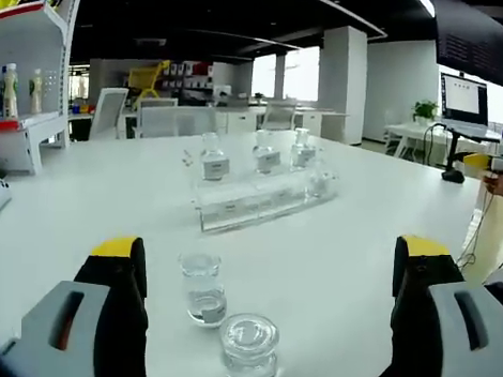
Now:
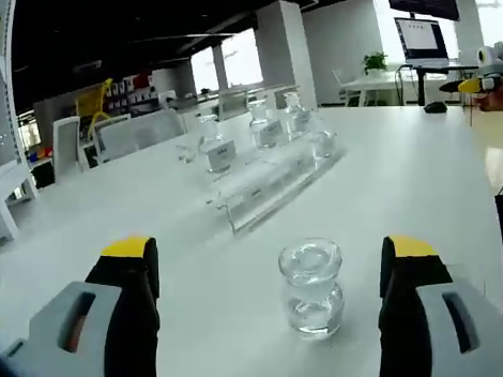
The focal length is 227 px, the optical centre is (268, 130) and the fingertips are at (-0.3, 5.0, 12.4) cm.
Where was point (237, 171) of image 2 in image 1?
[225, 185]
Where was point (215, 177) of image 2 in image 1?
[203, 184]
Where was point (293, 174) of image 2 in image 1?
[273, 203]
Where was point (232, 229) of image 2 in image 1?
[201, 228]
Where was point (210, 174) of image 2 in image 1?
[201, 180]
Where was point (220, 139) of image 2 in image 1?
[220, 155]
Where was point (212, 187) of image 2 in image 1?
[196, 192]
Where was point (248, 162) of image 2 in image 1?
[239, 180]
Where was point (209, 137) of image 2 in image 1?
[211, 151]
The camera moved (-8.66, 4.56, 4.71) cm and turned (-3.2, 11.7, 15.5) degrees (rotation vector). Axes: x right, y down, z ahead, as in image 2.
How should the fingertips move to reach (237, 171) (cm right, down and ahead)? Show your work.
Match in image 1: (225, 185)
Lens distortion: small
Without the rotation = (225, 185) rotated by (3.2, -11.7, -15.5) degrees = (192, 191)
Shift in x = 192 - 237 = -45 px
Pixels from centre = 192 - 268 = -76 px
Depth = (focal length × move right - pixels from centre × move ahead) / shift = (227 × (-8.66) - (-76) × 4.71) / (-45) = (-1965.82 - (-357.96)) / (-45) = -1607.86 / (-45) = 35.7 cm
Right of the camera ≈ -5.0 cm
Down from the camera ≈ 6.6 cm
Offset = (right, down, depth) - fingertips = (-5.0, 6.6, 35.7) - (-0.3, 5.0, 12.4) = (-4.7, 1.6, 23.3) cm
Would closing now pinch that exact spot? no
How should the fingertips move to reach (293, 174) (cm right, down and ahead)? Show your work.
Match in image 1: (273, 203)
Lens distortion: small
Without the rotation = (273, 203) rotated by (3.2, -11.7, -15.5) degrees = (245, 192)
Shift in x = 245 - 293 = -48 px
Pixels from centre = 245 - 268 = -23 px
Depth = (focal length × move right - pixels from centre × move ahead) / shift = (227 × (-8.66) - (-23) × 4.71) / (-48) = (-1965.82 - (-108.33)) / (-48) = -1857.49 / (-48) = 38.7 cm
Right of the camera = (x - centre x) × depth / focal length = (293 - 268) × 38.7 / 227 = 4.3 cm
Down from the camera = (y - centre y) × depth / focal length = (174 - 130) × 38.7 / 227 = 7.5 cm
Offset = (right, down, depth) - fingertips = (4.3, 7.5, 38.7) - (-0.3, 5.0, 12.4) = (4.6, 2.5, 26.3) cm
Would closing now pinch that exact spot? no
